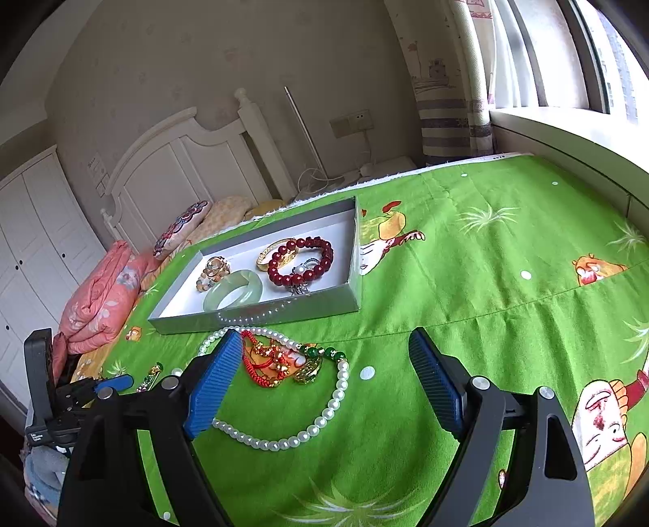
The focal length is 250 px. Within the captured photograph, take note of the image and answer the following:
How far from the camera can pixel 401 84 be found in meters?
0.78

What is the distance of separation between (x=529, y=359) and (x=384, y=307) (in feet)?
0.39

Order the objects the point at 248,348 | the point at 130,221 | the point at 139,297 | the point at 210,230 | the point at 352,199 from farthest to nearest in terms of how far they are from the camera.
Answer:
the point at 130,221
the point at 139,297
the point at 210,230
the point at 352,199
the point at 248,348

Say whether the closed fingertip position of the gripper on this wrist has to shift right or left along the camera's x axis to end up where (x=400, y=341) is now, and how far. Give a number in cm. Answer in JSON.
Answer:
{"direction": "right", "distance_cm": 5.1}

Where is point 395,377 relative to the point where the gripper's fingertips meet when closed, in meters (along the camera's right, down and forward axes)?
(0.043, 0.033, 0.015)

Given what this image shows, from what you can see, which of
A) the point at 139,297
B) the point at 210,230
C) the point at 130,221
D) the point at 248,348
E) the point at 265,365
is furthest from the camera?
the point at 130,221

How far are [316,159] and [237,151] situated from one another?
0.38 meters

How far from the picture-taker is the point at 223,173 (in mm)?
1092

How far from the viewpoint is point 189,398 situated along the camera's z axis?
6.4 cm

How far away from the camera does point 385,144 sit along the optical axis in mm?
956

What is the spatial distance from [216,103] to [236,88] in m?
0.13

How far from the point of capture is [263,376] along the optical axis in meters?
0.18

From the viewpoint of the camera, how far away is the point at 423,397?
4.95 inches

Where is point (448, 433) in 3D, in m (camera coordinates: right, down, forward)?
(0.065, 0.089, 0.101)

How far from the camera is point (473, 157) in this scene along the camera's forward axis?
478mm

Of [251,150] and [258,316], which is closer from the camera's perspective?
[258,316]

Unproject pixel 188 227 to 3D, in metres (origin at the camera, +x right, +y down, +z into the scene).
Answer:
(-0.592, -0.175, 0.953)

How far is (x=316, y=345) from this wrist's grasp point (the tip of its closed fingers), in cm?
6.8

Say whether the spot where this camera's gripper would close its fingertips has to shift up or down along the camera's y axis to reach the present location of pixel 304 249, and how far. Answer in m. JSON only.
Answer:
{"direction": "up", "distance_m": 0.061}

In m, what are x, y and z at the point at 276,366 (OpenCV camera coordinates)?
(-0.039, 0.077, 0.184)

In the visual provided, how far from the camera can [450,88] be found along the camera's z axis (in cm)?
51.1

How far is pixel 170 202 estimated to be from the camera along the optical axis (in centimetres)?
122.4

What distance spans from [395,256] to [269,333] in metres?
0.14

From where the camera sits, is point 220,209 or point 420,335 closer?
point 420,335

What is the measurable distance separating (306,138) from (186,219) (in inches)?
24.35

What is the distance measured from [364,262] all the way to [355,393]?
0.449 ft

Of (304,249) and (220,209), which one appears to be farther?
(220,209)
